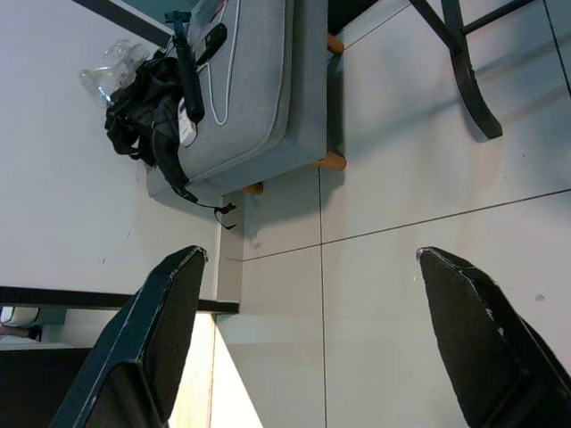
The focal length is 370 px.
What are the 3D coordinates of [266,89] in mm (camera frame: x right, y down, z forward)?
(-48, -246, 720)

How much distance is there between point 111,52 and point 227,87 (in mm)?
455

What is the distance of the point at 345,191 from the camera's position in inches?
38.41

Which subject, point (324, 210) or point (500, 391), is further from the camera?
point (324, 210)

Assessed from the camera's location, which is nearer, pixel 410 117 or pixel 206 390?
pixel 410 117

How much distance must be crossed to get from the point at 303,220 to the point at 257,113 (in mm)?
418

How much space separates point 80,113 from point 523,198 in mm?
1039

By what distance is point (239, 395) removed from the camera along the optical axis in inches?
42.34

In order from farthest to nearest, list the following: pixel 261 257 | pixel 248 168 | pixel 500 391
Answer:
pixel 261 257 > pixel 248 168 > pixel 500 391

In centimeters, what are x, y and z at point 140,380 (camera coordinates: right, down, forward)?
(-2.8, 3.1, 6.7)

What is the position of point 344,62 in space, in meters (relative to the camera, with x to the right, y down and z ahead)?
(0.168, -0.465, 1.118)

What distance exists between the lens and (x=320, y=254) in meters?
0.980

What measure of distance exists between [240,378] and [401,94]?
36.35 inches

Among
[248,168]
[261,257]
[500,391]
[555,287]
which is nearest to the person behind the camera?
[500,391]

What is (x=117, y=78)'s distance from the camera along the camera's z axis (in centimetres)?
89.6

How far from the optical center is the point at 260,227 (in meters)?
1.207

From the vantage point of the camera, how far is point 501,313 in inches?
3.01

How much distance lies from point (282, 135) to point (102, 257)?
57.9 cm

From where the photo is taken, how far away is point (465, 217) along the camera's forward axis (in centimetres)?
72.8

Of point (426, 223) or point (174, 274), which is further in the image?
point (426, 223)

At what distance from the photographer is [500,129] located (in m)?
0.704

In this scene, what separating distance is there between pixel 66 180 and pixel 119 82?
0.278 m

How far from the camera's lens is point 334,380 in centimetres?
85.3
